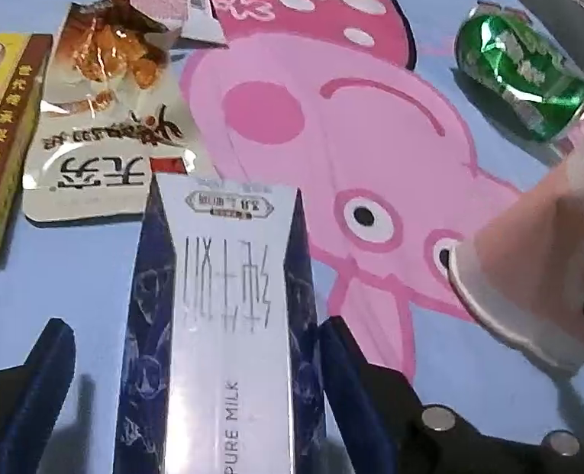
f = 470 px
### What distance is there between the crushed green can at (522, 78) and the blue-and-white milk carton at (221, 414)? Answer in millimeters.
280

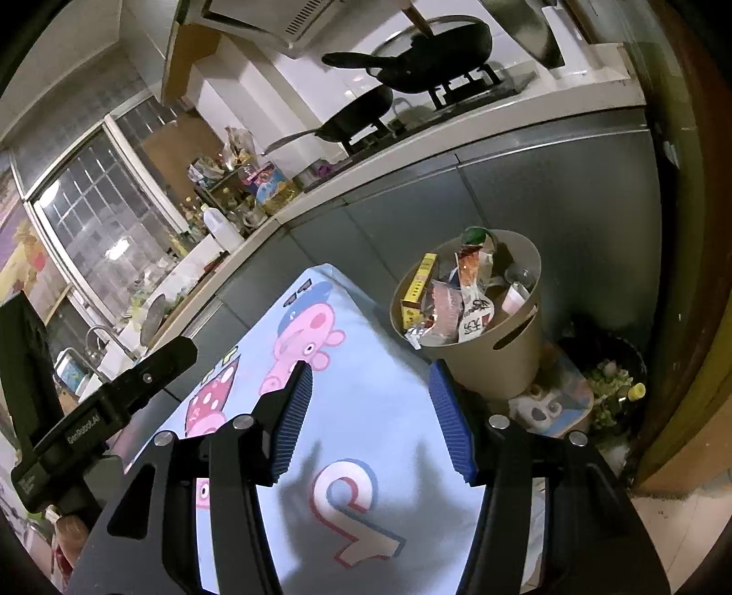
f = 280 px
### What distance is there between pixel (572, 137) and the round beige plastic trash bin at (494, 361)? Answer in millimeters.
349

